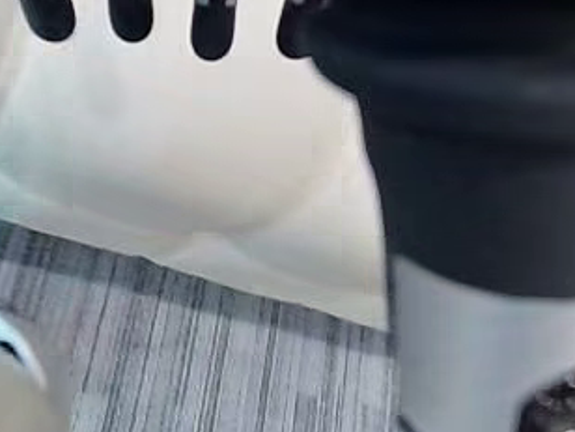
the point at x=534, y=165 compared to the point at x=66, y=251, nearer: the point at x=534, y=165
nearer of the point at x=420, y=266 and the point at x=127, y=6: the point at x=420, y=266
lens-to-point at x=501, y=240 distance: 0.058 metres
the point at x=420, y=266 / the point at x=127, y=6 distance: 0.139 metres
